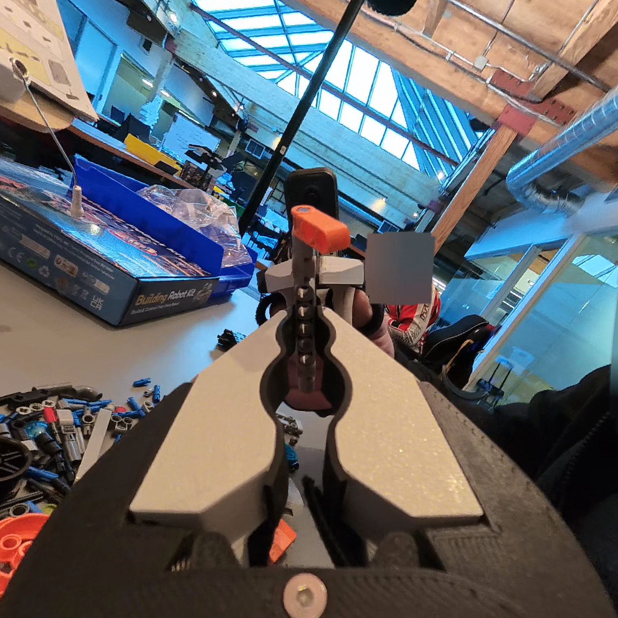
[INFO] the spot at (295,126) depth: 165 centimetres
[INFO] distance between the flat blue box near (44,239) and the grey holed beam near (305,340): 37 centimetres
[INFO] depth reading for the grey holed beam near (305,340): 13 centimetres
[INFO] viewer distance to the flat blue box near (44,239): 37 centimetres
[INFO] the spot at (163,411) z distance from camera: 8 centimetres
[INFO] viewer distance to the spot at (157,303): 43 centimetres
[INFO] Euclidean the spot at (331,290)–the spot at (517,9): 447 centimetres
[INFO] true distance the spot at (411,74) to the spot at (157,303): 465 centimetres
